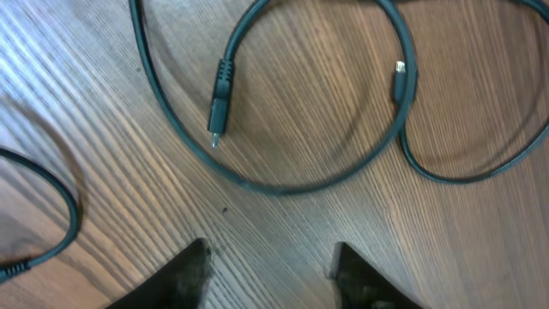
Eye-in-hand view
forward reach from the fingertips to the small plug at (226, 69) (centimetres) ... 10.3
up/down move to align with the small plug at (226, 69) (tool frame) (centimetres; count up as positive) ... +4.4
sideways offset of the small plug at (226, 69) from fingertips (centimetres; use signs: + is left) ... +2.9
